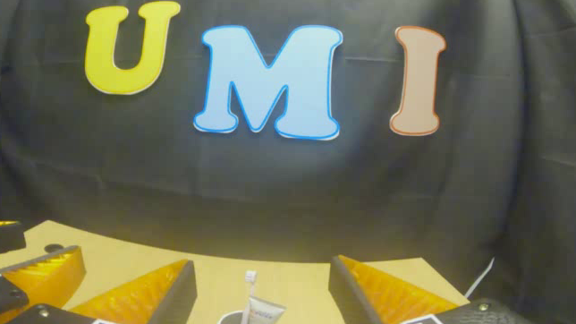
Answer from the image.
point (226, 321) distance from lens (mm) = 360
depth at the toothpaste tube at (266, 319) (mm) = 309
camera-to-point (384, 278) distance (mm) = 124
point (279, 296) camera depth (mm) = 570
